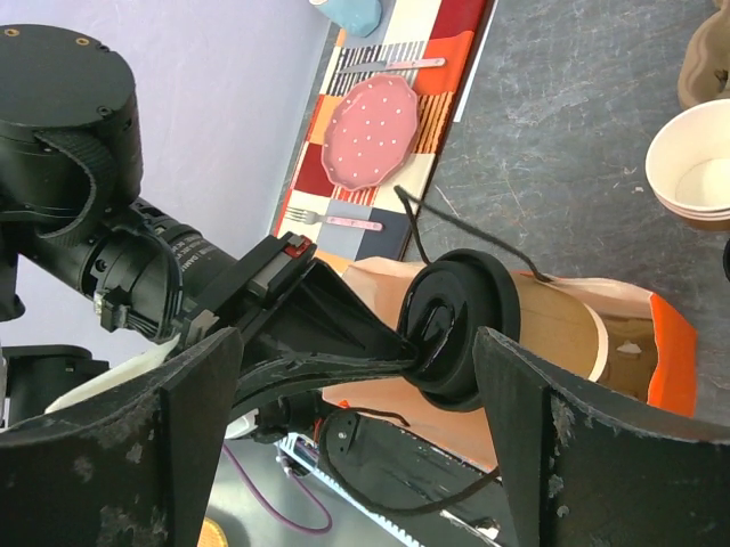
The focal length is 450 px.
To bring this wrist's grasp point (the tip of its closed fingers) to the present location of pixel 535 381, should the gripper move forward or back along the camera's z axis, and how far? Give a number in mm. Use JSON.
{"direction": "back", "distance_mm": 51}

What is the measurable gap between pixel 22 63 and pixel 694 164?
1.593 ft

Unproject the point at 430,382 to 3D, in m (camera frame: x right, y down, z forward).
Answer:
(0.036, 0.057, 0.234)

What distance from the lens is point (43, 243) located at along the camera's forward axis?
206 mm

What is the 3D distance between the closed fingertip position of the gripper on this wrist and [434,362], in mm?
100

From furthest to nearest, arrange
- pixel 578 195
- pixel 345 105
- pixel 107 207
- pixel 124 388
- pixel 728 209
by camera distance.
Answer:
1. pixel 345 105
2. pixel 578 195
3. pixel 728 209
4. pixel 107 207
5. pixel 124 388

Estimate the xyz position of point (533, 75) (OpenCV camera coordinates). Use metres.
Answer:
(0.220, -0.257, 0.573)

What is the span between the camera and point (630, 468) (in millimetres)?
63

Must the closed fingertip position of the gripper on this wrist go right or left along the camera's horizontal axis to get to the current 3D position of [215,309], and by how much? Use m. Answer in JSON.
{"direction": "left", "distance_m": 0.060}

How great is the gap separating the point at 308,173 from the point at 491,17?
0.381 meters

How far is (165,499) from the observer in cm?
9.1

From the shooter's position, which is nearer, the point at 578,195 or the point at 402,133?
the point at 578,195

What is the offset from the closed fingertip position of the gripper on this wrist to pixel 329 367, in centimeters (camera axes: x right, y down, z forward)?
(-1.5, 2.6, 7.6)

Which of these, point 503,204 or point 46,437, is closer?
point 46,437

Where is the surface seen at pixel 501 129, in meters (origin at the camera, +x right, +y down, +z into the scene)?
(0.183, -0.192, 0.588)

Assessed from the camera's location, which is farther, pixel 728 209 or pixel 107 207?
pixel 728 209

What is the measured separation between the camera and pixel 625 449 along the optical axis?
0.212 ft

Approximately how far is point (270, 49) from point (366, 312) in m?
0.793

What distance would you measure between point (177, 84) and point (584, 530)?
85.4 cm

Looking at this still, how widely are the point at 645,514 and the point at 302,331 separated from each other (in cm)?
18.2

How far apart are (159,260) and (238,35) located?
0.764 metres

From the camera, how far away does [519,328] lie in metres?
0.213

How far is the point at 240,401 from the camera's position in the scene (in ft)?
0.666

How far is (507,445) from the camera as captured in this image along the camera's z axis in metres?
0.116

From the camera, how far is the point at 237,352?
0.145 meters

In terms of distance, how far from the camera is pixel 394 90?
2.314ft

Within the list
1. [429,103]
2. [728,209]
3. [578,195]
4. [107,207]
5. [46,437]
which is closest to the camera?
[46,437]
